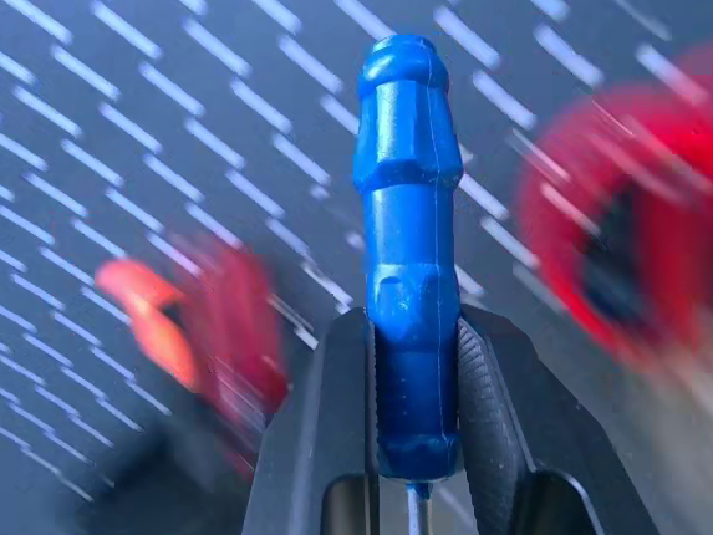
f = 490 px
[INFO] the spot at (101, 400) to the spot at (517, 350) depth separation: 15.9 centimeters
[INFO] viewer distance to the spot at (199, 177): 18.7 centimeters
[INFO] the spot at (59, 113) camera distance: 18.7 centimeters
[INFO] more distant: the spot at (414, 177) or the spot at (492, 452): the spot at (414, 177)
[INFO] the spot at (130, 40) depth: 17.1 centimeters
